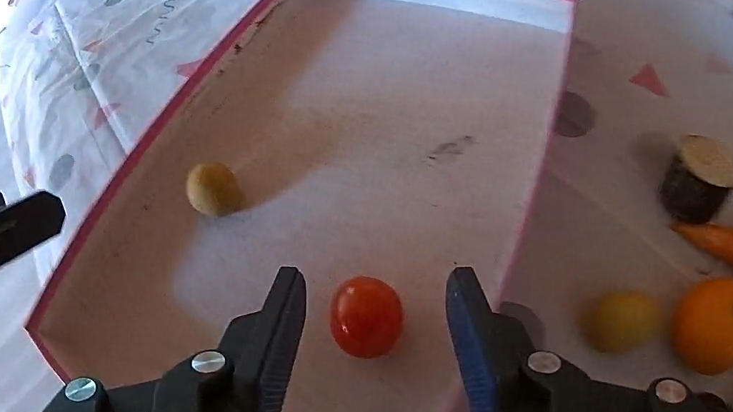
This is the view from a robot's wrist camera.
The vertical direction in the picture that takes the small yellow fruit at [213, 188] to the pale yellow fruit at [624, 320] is down.
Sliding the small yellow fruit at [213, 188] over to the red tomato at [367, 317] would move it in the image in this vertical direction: down.
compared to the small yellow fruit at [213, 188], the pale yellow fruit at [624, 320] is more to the right in this shot.
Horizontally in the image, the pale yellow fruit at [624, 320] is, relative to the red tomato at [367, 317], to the right.
